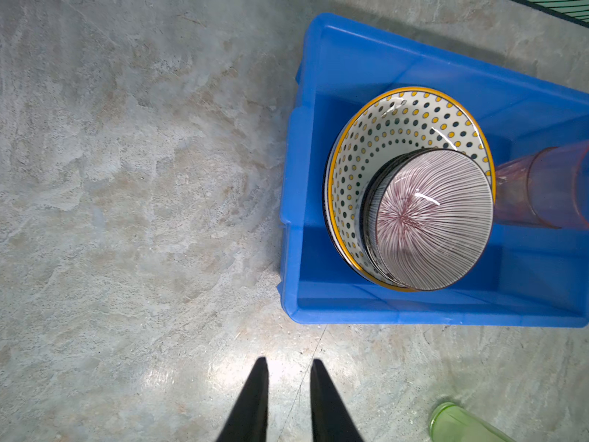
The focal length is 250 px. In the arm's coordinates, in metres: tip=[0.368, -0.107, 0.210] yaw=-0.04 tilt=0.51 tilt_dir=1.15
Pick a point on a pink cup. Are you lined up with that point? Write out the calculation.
Pink cup: pixel (570, 183)
Spot straight below the gripper: (250, 275)
Gap right in the picture ~ 0.288 m
Gap up in the picture ~ 0.089 m
Picture right, in the arm's axes = (cos(yaw), sin(yaw)) = (cos(-0.04), sin(-0.04)) = (0.999, -0.040)
Picture up, in the arm's axes = (-sin(yaw), cos(yaw)) = (0.040, 0.999)
Move = gap right * picture right + gap up * picture up = 0.288 * (0.999, -0.040) + 0.089 * (0.040, 0.999) = (0.291, 0.077) m
New position = tip + move = (0.368, -0.107) + (0.291, 0.077) = (0.659, -0.030) m
Length of the move = sqrt(0.291**2 + 0.077**2) = 0.301 m
Lined up (within 0.02 m)? 0.301 >= 0.02, so no
